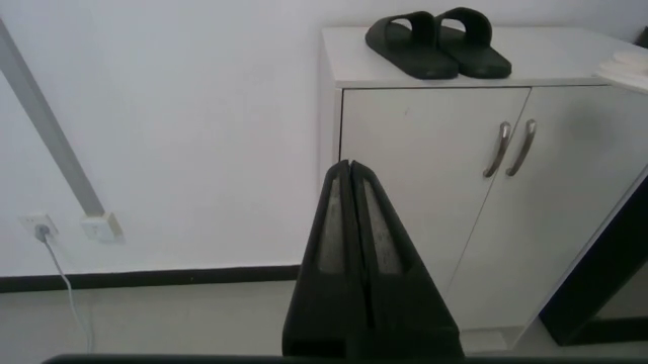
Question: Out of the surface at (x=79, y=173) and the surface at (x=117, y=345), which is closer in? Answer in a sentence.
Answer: Of the two, the surface at (x=79, y=173) and the surface at (x=117, y=345), the one nearest the camera is the surface at (x=79, y=173).

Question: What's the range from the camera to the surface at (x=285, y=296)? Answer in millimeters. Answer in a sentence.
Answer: Relative to the camera, the surface at (x=285, y=296) sits at a depth of 907 millimetres.

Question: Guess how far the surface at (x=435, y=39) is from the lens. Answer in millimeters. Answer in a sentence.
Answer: From where the picture was taken, the surface at (x=435, y=39) is about 429 millimetres away.

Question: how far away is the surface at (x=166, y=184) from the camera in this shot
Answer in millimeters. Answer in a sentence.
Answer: The depth of the surface at (x=166, y=184) is 740 millimetres.

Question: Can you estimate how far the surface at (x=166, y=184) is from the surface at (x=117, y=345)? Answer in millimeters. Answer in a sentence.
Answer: The estimated distance from the surface at (x=166, y=184) to the surface at (x=117, y=345) is 447 millimetres.

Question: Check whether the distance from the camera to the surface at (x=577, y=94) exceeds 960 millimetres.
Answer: No

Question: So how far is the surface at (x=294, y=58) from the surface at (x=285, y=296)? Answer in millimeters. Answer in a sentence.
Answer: The segment joining the surface at (x=294, y=58) and the surface at (x=285, y=296) has a length of 624 millimetres.

